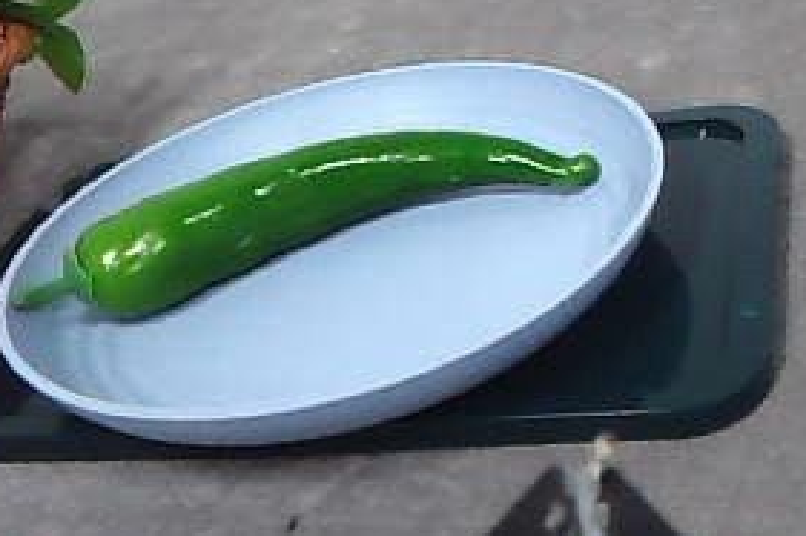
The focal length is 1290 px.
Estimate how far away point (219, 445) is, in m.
0.351
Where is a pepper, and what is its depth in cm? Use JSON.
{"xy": [314, 213], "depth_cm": 40.9}
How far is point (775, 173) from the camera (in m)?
0.409
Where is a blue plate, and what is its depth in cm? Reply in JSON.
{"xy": [357, 325], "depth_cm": 37.6}
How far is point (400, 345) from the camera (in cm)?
36.3
